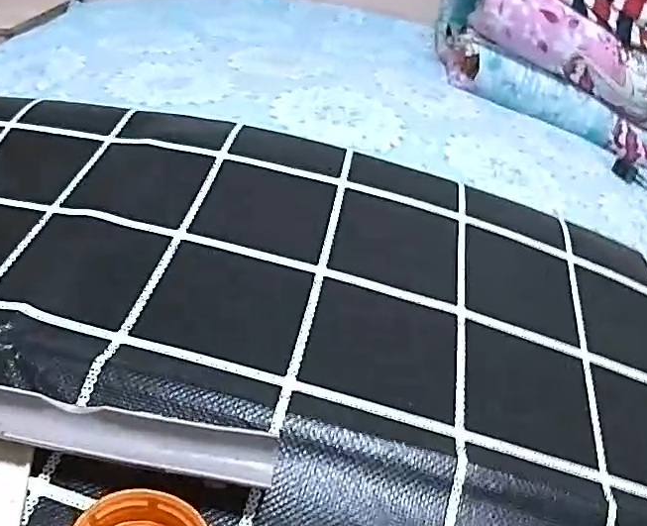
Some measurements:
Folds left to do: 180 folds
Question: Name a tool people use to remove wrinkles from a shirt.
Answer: an iron

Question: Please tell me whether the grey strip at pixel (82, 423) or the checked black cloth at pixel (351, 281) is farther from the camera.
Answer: The checked black cloth

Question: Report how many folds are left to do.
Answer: 180 folds

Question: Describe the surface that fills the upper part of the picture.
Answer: It is a light blue fabric with a pale floral pattern.

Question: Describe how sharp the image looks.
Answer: somewhat soft, with little fine detail

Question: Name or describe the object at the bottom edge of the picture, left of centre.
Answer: a round orange object with a raised rim

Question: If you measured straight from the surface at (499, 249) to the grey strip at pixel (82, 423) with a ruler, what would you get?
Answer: 17.1 centimeters

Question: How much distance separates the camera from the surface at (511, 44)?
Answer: 121.9 centimeters

